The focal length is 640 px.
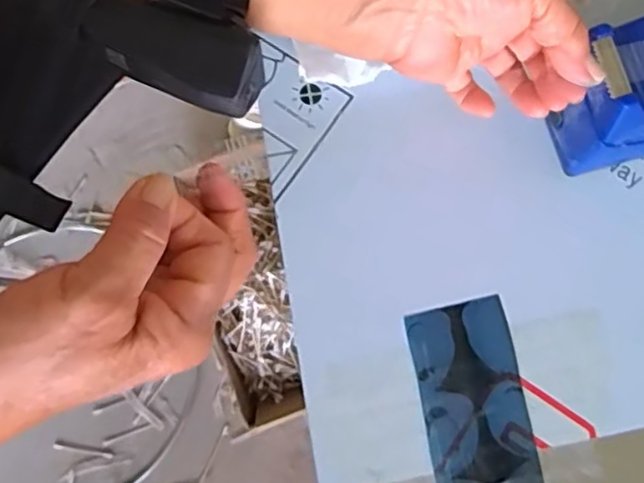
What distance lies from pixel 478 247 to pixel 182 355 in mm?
202

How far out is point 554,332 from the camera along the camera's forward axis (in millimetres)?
371

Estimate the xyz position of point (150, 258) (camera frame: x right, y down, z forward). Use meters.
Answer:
(-0.061, 0.005, 0.244)

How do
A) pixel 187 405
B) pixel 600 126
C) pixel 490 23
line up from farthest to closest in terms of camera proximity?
pixel 187 405 > pixel 600 126 > pixel 490 23

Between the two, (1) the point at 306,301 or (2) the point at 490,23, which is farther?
(1) the point at 306,301

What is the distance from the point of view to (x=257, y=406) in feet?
2.563

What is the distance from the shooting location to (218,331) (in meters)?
0.787

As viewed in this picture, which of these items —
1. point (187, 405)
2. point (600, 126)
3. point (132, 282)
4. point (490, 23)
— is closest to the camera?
point (132, 282)

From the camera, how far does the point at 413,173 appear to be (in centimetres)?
39.8

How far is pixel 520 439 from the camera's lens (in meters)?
0.369

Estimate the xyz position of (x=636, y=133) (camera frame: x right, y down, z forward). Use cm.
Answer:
(16.8, -5.7, 31.7)

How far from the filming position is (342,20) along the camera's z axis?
0.273 meters

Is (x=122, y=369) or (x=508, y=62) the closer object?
(x=122, y=369)

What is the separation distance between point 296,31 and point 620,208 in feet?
0.759

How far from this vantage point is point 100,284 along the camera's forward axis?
231 millimetres

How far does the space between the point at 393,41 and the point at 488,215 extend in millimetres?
151

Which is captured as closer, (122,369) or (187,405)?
(122,369)

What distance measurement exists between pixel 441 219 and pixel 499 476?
0.152 metres

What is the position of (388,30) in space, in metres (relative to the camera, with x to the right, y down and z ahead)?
(0.030, -0.094, 0.273)

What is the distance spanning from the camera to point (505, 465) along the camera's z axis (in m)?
0.368

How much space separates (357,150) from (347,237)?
5.6 cm

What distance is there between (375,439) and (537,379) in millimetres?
100

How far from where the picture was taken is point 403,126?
0.400m
